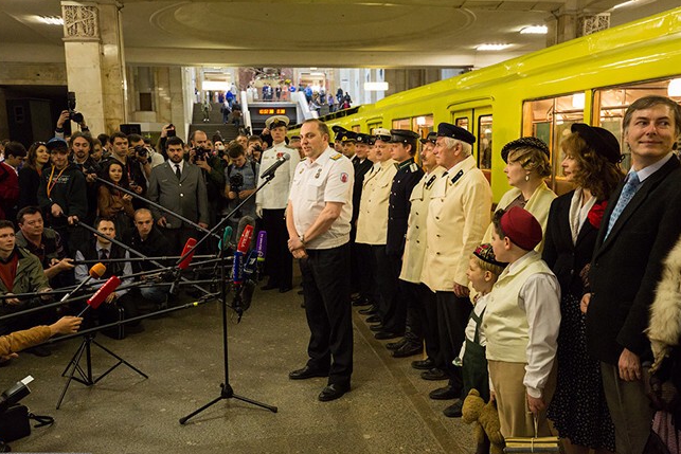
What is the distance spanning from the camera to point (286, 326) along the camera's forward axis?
5.36 meters

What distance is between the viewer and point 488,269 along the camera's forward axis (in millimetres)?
2831

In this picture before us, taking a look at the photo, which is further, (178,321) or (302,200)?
(178,321)

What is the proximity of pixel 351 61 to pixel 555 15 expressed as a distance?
26.1ft

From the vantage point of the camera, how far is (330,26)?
14.0m

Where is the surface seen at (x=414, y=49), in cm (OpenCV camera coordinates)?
(236, -567, 1685)

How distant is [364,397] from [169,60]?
600 inches

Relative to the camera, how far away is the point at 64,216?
17.4ft

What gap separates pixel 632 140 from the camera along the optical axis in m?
2.08

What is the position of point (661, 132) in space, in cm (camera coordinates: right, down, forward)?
(122, -36, 201)

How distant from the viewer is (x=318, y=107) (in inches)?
1344

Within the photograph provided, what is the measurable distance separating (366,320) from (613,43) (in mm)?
3361

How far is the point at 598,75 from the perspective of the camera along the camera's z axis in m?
3.56

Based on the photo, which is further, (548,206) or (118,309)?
(118,309)

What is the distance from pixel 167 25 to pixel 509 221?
12.9 meters

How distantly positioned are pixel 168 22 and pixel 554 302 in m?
13.0

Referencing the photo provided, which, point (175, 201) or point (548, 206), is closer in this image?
point (548, 206)

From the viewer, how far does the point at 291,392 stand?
3.92 metres

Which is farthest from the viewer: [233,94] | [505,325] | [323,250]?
[233,94]

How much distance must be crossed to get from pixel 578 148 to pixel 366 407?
2.20 m

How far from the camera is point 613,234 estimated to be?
211 centimetres

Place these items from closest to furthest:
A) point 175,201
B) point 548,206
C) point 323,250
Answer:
point 548,206, point 323,250, point 175,201

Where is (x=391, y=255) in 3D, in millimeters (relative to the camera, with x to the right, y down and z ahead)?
(461, 259, 4812)
